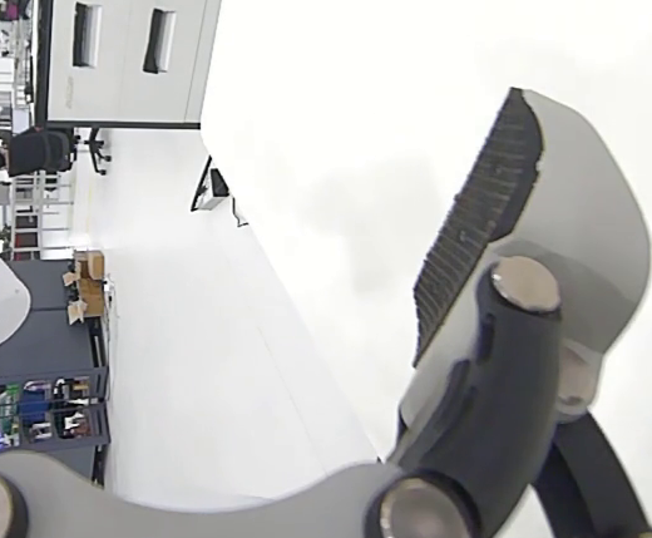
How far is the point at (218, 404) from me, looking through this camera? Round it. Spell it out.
Two hundred eighty-six centimetres
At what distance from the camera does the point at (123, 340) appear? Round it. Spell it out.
Four hundred forty centimetres
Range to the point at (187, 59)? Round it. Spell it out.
One hundred four centimetres
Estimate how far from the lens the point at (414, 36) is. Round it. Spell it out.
Forty-two centimetres
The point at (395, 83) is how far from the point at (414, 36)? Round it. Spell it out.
Four centimetres
